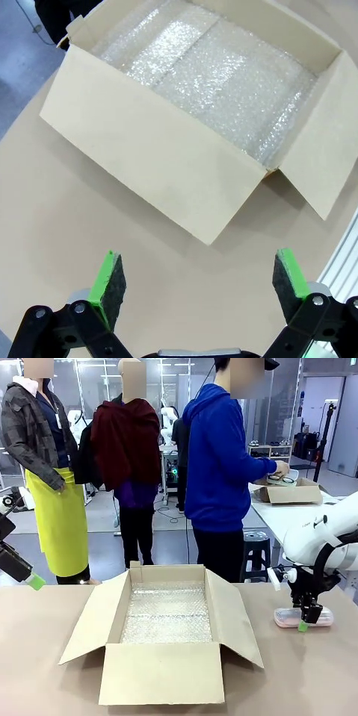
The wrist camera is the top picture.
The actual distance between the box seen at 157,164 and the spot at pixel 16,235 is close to 28.4 centimetres.
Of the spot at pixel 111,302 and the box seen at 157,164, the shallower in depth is the spot at pixel 111,302.
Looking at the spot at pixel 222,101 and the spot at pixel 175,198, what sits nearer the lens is the spot at pixel 175,198.
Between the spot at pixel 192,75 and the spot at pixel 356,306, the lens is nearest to the spot at pixel 356,306.
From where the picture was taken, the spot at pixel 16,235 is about 40.2 centimetres away.
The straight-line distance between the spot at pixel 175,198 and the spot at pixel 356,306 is 28.2 centimetres.
